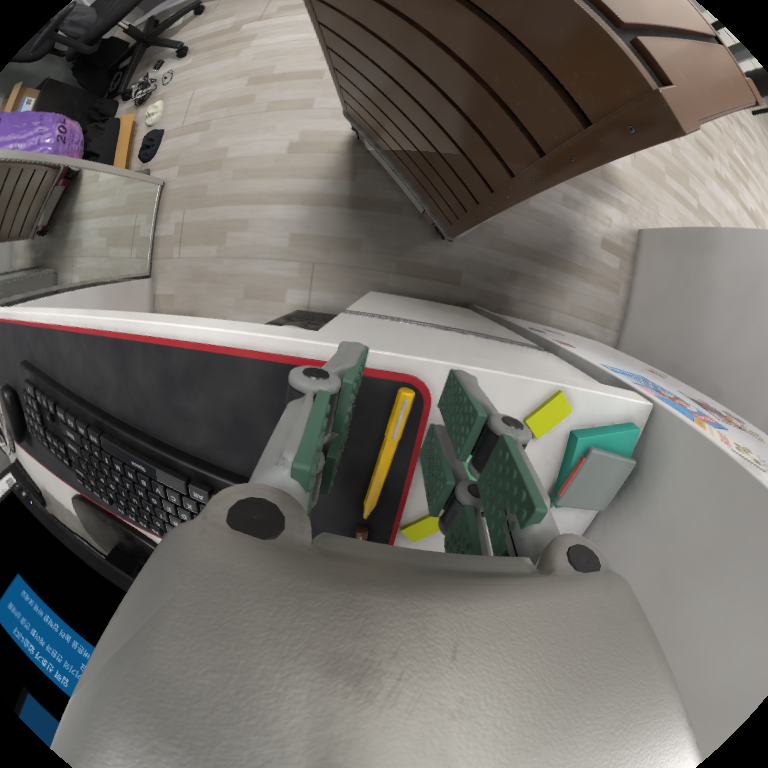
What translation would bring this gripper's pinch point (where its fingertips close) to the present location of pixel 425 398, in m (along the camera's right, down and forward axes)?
(0.022, -0.007, 0.069)

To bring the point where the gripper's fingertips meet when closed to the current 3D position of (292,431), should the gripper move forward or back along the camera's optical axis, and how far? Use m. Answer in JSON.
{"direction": "back", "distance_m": 0.069}

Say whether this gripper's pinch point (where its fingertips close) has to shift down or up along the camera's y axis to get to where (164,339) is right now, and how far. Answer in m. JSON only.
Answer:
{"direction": "up", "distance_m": 0.051}

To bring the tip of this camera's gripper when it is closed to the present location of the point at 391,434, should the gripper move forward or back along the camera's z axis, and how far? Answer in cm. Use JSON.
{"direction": "forward", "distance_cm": 6.8}

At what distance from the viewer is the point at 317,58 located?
1.923 ft

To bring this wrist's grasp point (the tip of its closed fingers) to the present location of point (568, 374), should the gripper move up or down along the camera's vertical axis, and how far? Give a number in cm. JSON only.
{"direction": "up", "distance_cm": 2.7}

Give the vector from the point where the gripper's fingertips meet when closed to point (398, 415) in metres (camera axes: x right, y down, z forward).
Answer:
(0.004, 0.004, 0.062)

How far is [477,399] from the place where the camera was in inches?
4.19

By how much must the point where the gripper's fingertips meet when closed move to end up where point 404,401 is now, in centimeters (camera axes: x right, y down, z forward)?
(0.7, -0.6, 5.7)

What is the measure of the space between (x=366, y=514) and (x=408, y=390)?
0.11 m

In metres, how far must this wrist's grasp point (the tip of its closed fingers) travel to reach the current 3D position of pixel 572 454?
0.17

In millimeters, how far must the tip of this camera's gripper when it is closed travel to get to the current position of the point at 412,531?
162

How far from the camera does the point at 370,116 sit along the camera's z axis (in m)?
0.47

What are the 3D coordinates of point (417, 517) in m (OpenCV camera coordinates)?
(0.029, 0.116, 0.241)

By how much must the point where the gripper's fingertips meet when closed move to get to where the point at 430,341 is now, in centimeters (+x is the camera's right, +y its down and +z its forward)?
(4.3, -6.1, 17.6)

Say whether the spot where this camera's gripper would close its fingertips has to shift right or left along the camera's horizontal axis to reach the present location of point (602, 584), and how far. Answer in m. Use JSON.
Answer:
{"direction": "right", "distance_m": 0.031}

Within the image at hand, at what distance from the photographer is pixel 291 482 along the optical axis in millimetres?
51

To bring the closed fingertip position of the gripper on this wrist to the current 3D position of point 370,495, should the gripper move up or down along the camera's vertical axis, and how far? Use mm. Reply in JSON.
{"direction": "down", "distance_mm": 69}
